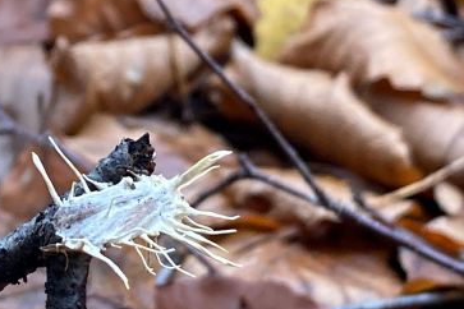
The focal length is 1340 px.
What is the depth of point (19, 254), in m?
0.20
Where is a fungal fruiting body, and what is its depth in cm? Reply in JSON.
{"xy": [134, 216], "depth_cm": 20.7}
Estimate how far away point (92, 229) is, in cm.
20.2
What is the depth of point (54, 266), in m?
0.20
